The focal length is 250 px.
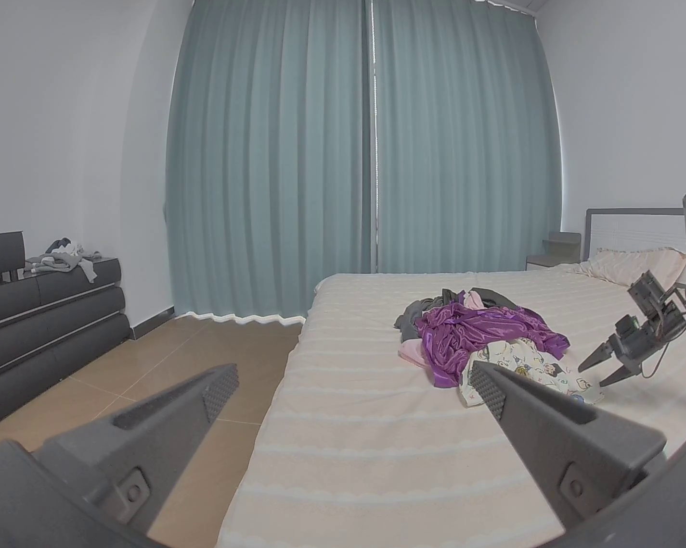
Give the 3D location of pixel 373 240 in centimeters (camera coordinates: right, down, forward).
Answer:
(20.9, -23.3, 169.9)

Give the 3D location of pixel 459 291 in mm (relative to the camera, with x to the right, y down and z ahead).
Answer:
(540, 90, 1100)

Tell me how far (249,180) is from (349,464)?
175.4 centimetres

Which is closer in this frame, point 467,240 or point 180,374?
point 180,374

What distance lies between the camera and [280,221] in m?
1.706

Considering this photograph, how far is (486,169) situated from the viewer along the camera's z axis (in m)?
1.611

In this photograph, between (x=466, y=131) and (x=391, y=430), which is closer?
(x=391, y=430)

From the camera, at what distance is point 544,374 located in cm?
41.3

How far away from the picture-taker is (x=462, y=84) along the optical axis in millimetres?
1450

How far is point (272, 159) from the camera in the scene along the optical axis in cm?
160.3

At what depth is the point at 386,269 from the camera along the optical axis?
176.2 cm

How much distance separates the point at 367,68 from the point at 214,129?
121.9cm

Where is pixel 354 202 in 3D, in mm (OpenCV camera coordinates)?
(74, -489, 1660)

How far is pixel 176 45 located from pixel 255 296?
2194 millimetres

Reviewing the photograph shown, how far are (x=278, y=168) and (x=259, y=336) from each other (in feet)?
3.827

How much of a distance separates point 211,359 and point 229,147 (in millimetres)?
1428

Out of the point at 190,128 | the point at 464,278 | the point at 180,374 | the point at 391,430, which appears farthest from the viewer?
the point at 190,128

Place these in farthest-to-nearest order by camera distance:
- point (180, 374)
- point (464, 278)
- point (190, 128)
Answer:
1. point (190, 128)
2. point (464, 278)
3. point (180, 374)

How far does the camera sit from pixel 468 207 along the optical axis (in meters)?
1.678

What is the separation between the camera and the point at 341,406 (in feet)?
1.422

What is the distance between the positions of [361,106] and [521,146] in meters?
1.344

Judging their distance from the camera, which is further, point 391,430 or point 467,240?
point 467,240

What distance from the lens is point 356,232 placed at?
1.703 m
